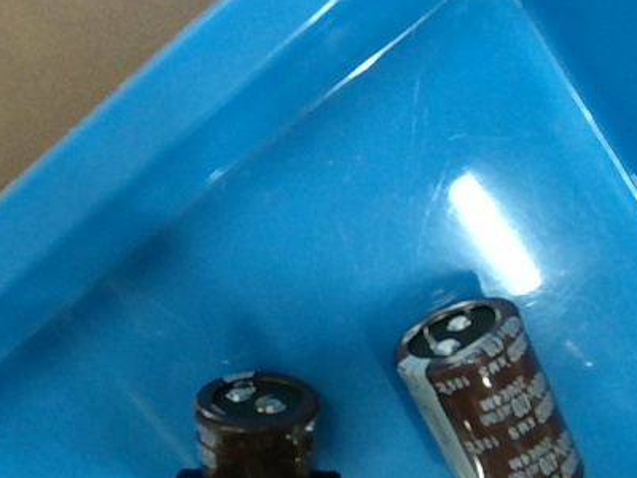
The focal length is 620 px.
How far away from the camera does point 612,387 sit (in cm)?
16.0

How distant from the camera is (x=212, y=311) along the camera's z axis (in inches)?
5.93

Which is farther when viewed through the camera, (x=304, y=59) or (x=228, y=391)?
(x=228, y=391)

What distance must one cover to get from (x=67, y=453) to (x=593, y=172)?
0.492ft

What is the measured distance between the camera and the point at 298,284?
15.0 centimetres

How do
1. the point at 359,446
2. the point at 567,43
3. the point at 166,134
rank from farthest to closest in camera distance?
the point at 359,446 → the point at 567,43 → the point at 166,134

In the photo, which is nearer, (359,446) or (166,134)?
(166,134)

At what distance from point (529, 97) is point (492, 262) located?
0.126ft

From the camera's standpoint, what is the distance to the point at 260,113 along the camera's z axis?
13.0cm

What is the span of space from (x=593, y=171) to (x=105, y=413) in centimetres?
13.4

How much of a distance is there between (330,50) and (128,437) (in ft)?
0.356

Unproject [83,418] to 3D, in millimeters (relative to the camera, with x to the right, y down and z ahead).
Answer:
(-62, 47, 156)

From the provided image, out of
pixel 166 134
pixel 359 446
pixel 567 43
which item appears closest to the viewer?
pixel 166 134

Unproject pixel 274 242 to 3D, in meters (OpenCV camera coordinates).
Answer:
(-0.011, 0.001, 0.147)

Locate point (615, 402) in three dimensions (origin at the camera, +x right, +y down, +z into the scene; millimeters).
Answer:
(78, 43, 161)

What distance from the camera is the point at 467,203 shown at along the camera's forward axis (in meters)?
0.148

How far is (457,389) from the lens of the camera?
0.127 meters

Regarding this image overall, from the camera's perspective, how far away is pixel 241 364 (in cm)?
15.4

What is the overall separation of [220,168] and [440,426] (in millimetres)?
76

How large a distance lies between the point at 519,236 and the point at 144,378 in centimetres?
10.0

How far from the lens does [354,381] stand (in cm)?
15.7

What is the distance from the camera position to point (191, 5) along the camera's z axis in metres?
0.139

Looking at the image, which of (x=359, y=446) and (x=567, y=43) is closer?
(x=567, y=43)
